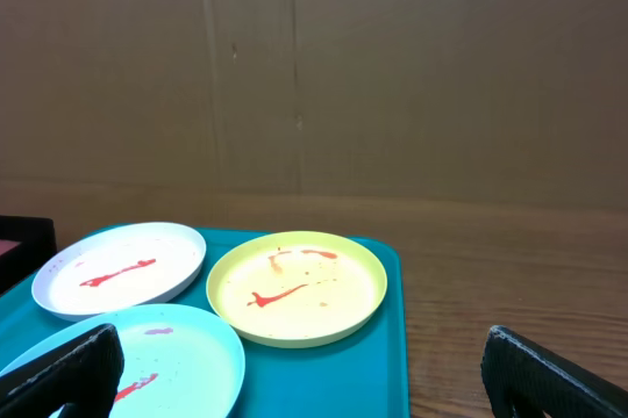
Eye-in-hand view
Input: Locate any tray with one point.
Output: <384, 360>
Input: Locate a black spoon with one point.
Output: not in this picture
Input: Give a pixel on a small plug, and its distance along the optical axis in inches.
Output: no small plug in view
